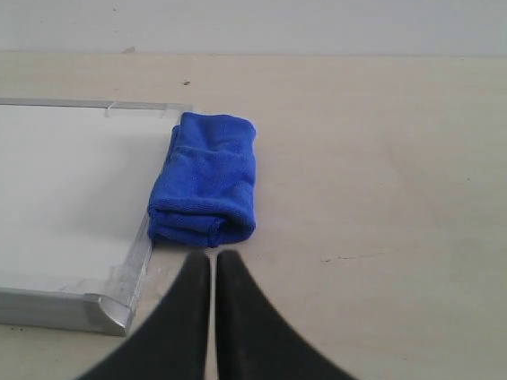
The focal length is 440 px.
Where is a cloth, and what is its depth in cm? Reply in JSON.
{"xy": [205, 181], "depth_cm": 37.8}
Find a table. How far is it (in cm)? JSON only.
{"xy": [380, 146], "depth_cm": 46.0}
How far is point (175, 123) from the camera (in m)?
0.506
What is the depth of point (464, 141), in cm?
46.2
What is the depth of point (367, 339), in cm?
29.0
